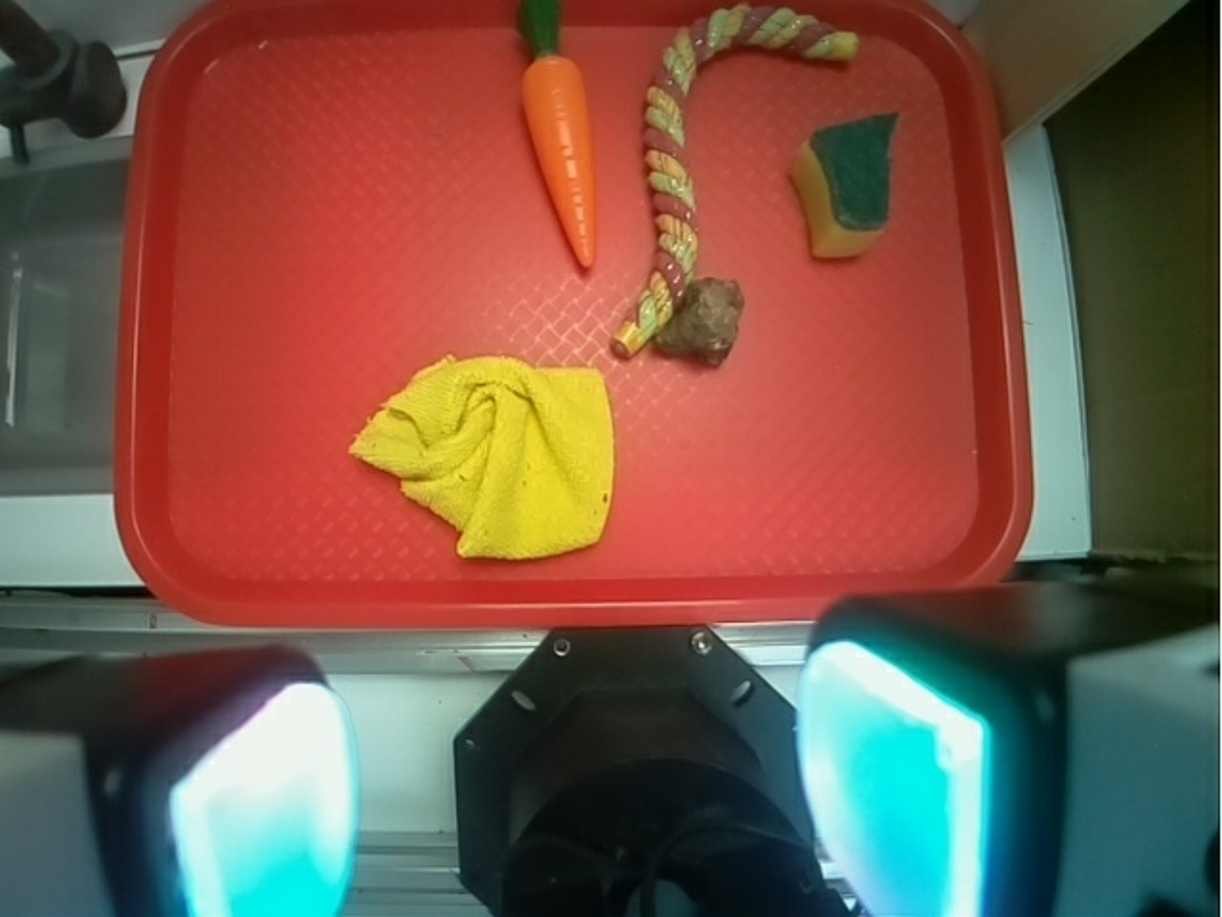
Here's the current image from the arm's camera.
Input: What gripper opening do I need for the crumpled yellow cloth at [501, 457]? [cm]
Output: roughly 11.0 cm
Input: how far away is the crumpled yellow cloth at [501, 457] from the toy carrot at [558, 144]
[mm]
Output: I get 140 mm.
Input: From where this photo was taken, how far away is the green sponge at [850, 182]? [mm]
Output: Around 263 mm.
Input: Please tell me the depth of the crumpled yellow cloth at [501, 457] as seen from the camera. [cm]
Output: 26.2 cm or so.
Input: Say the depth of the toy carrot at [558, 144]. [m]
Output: Looks like 0.273 m.
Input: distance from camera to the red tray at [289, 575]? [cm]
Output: Looks like 27.8 cm.
